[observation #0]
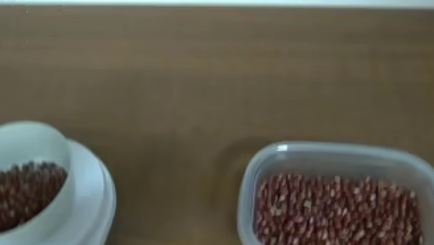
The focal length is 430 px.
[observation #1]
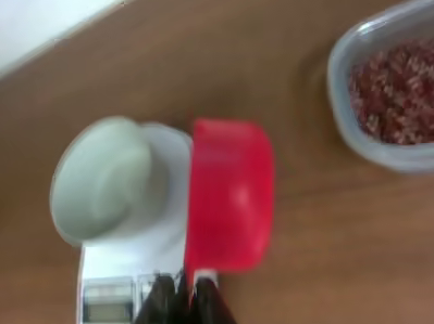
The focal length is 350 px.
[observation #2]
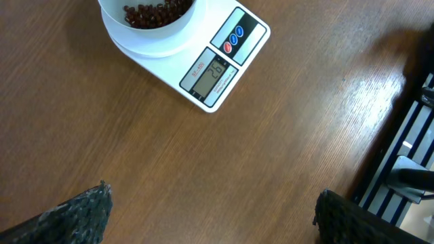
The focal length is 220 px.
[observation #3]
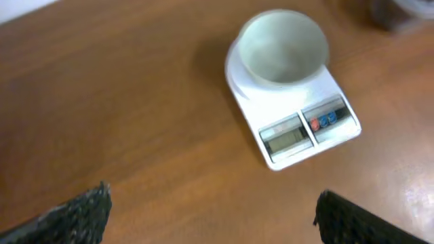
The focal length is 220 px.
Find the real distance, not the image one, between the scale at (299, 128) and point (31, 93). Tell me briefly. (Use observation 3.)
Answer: Straight line: 0.476 m.
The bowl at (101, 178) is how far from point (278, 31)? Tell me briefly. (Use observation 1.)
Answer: About 0.253 m, straight-line.
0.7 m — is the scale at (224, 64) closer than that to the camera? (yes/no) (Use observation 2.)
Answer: Yes.
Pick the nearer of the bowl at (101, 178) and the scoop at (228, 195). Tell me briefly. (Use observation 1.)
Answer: Pretty sure it's the scoop.
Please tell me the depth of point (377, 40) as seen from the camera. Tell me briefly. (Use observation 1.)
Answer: I'd say 0.269 m.
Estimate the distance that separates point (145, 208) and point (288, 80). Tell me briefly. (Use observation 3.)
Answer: About 0.285 m.
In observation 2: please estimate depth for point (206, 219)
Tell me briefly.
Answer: Around 0.303 m.
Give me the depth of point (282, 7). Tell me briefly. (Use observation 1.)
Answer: It's about 0.411 m away.
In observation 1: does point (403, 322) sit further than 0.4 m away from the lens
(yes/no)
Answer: No.
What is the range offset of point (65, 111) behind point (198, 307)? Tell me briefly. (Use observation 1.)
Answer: Point (65, 111) sits 0.458 m further back.
